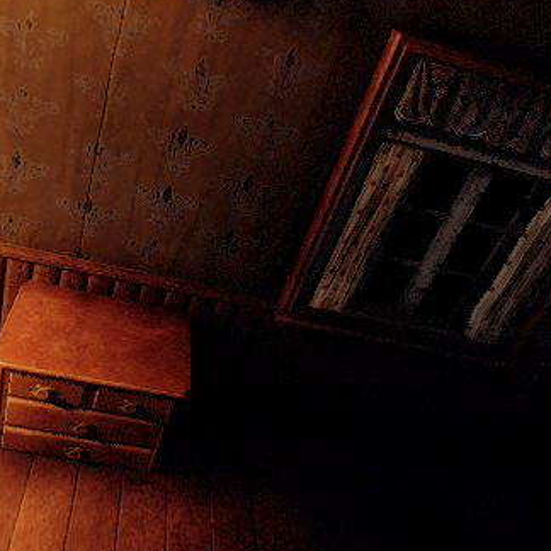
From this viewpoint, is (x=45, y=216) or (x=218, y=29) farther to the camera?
(x=45, y=216)

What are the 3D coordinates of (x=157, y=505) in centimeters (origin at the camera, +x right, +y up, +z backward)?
(-65, -123, -291)

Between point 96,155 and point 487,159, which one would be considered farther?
point 487,159

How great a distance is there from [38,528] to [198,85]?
2.28 meters

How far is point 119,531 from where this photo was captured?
2.71 meters

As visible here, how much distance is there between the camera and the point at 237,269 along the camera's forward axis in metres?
3.18

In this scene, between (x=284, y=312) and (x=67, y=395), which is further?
(x=284, y=312)

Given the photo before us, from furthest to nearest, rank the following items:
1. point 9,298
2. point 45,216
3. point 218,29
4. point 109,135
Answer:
point 9,298
point 45,216
point 109,135
point 218,29

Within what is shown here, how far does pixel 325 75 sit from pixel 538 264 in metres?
1.71

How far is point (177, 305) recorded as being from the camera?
3210 mm

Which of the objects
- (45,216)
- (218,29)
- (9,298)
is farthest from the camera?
(9,298)

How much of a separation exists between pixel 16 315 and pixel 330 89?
1968 mm

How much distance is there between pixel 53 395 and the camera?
2.60m

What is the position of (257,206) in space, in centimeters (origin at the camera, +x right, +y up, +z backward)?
(-12, 38, -297)

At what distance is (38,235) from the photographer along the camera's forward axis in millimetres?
2855

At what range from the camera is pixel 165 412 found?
2.80m

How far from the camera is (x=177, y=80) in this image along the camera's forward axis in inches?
99.5

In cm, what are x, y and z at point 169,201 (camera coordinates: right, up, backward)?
(-59, 40, -287)

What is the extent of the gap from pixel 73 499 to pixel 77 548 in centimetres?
26

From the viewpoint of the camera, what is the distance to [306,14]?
2.47 m

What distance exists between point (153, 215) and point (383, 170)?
4.04 ft

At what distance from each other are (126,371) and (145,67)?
1.49m

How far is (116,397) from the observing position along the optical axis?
268 centimetres
